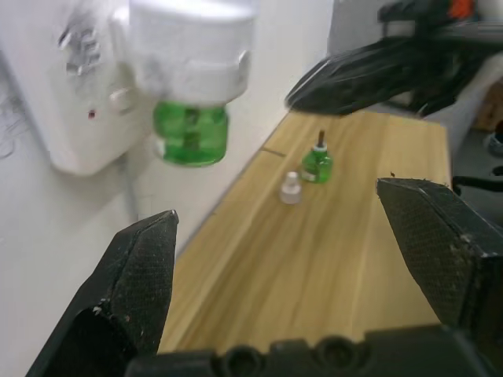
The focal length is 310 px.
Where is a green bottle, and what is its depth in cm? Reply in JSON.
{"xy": [317, 164], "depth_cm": 43.1}
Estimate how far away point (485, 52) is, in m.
0.147
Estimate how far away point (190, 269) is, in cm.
31.1
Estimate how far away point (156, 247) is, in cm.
8.6
